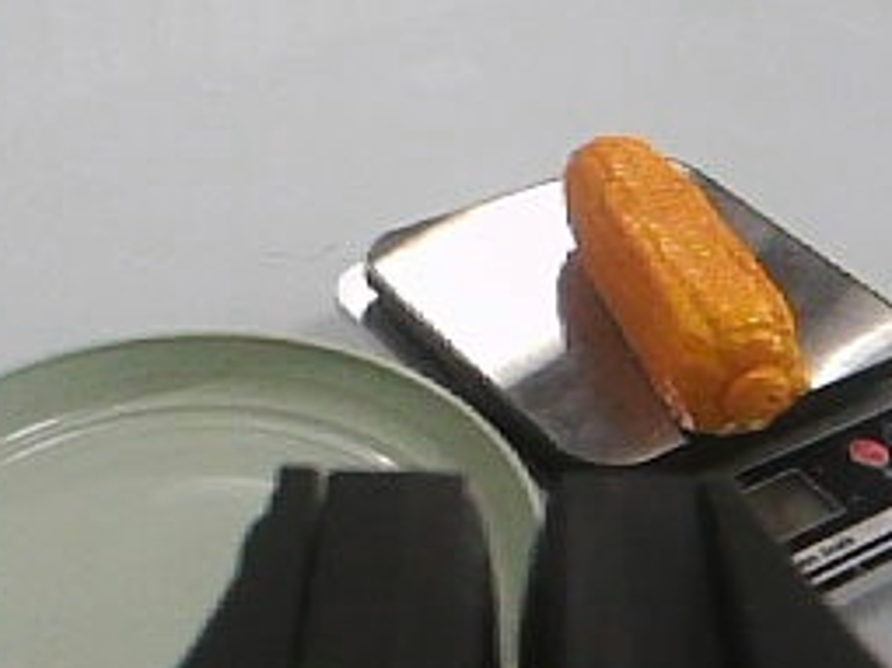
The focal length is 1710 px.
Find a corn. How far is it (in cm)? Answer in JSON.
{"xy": [708, 323], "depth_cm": 47.4}
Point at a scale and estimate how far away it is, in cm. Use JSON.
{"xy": [886, 459], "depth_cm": 50.6}
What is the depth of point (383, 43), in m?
0.788
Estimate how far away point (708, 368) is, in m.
0.471
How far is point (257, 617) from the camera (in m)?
0.094
